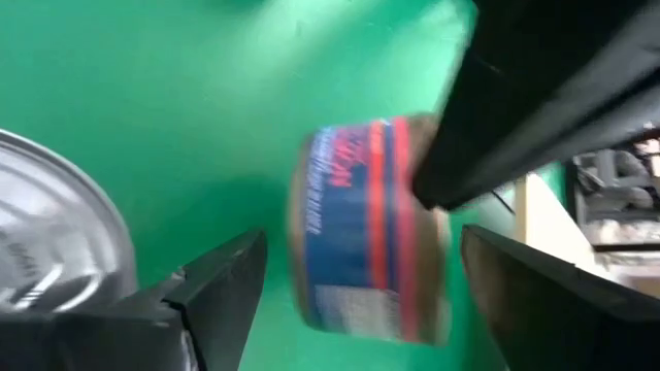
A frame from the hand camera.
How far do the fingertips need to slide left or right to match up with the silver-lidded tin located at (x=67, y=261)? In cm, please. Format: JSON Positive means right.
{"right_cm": -8.1}
